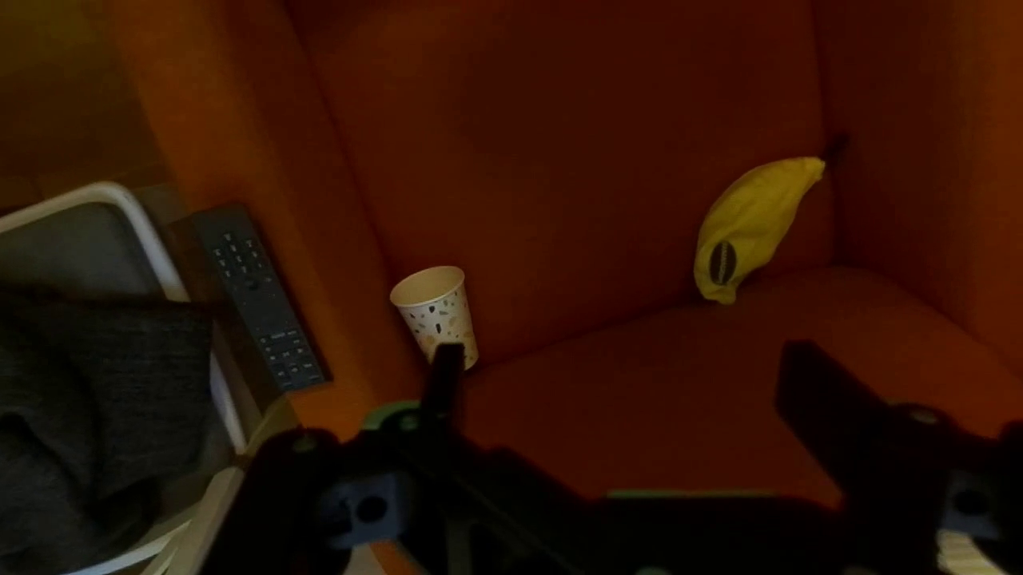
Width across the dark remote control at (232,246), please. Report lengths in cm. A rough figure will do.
4 centimeters
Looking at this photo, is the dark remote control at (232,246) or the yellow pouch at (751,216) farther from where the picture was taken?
the yellow pouch
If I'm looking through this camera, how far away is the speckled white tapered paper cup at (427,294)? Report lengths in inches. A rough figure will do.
27 inches
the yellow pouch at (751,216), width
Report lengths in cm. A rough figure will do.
9 centimeters
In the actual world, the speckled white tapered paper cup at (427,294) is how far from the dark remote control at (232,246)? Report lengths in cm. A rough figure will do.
26 centimeters
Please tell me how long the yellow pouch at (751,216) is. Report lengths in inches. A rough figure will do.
7 inches
